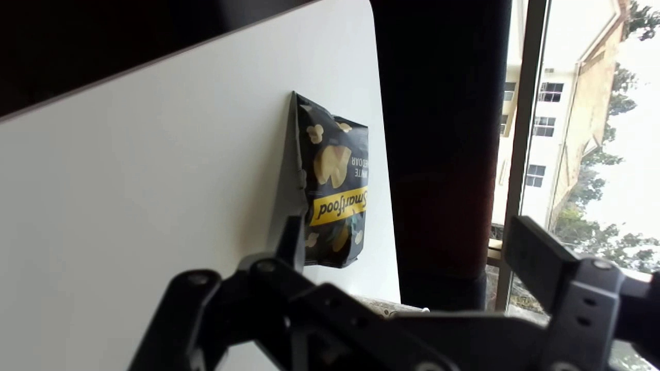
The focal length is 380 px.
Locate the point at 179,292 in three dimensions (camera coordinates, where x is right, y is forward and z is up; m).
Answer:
(-0.041, 0.100, -0.028)

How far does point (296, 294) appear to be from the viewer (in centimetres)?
9.4

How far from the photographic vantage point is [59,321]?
0.762 feet

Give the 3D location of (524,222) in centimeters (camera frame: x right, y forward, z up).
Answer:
(7.4, 14.6, -1.4)

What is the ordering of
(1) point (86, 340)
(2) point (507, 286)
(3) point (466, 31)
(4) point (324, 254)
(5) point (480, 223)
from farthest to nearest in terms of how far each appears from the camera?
(2) point (507, 286) → (5) point (480, 223) → (3) point (466, 31) → (4) point (324, 254) → (1) point (86, 340)

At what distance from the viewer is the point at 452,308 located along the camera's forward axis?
4.425ft

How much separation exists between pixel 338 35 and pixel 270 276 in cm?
38.0

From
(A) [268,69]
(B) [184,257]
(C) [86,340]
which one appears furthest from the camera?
(A) [268,69]

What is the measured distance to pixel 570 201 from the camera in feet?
4.958

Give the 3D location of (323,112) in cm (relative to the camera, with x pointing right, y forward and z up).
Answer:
(-1.1, 39.2, 7.7)

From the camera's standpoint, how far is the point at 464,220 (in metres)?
1.096

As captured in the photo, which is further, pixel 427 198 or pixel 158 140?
pixel 427 198

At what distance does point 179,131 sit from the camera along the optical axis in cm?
28.1

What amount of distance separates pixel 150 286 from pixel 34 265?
3.17 inches

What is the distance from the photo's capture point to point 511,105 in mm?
1043

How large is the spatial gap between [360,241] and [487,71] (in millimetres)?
605

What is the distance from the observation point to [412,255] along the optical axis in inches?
50.39

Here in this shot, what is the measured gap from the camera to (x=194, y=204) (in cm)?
30.3

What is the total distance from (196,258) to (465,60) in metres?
0.761

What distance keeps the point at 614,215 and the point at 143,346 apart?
68.71 inches

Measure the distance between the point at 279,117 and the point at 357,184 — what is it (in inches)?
4.55

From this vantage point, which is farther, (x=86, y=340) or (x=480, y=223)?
(x=480, y=223)

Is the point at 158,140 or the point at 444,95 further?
the point at 444,95
